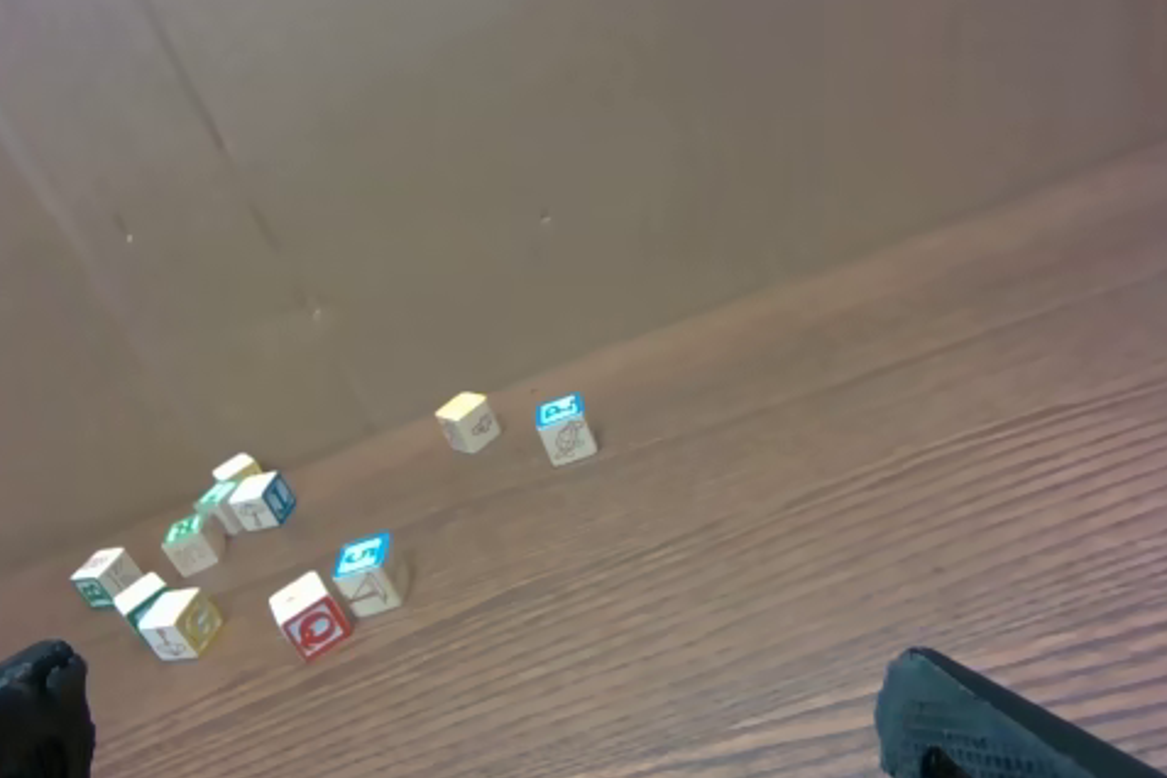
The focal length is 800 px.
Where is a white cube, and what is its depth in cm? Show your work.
Location: (563, 414)
Edges: (554, 399), (574, 457)
Size in pixels = sqrt((574 - 554)^2 + (457 - 399)^2) = 61 px
Physical size: about 3.8 cm
Distance from the camera = focal length * physical size / size in pixels = 800 * 3.8 / 61 = 49.8 cm
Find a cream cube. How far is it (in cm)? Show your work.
Location: (182, 622)
Edges: (154, 650), (207, 597)
Size in pixels = sqrt((207 - 154)^2 + (650 - 597)^2) = 75 px
Physical size: about 4.4 cm
Distance from the camera = focal length * physical size / size in pixels = 800 * 4.4 / 75 = 46.9 cm
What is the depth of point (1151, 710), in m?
0.23
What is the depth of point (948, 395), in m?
0.40
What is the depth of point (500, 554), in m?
0.44
